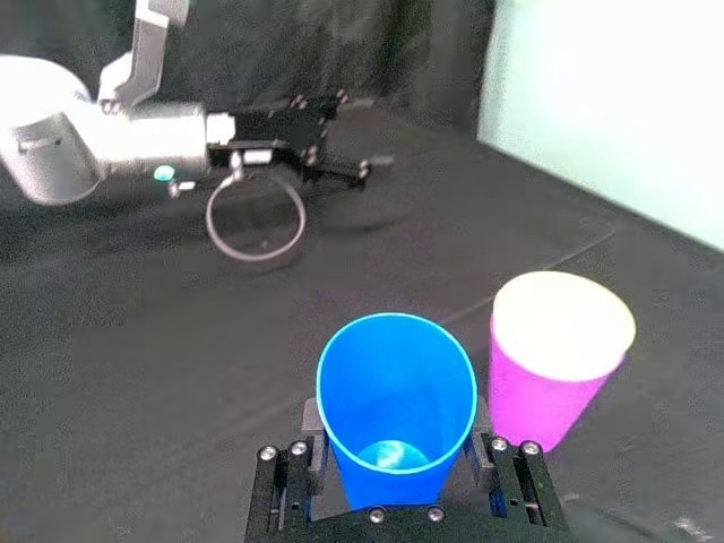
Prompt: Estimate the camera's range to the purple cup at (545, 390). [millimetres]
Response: Around 209 mm.

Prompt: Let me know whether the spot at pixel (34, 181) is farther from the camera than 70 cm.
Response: Nope.

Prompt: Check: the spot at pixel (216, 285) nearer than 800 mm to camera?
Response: Yep.

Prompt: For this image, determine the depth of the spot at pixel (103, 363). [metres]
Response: Around 0.319 m.

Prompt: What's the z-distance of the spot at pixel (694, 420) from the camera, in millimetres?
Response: Around 276 mm.

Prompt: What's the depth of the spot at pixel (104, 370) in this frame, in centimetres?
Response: Around 31.3 cm.

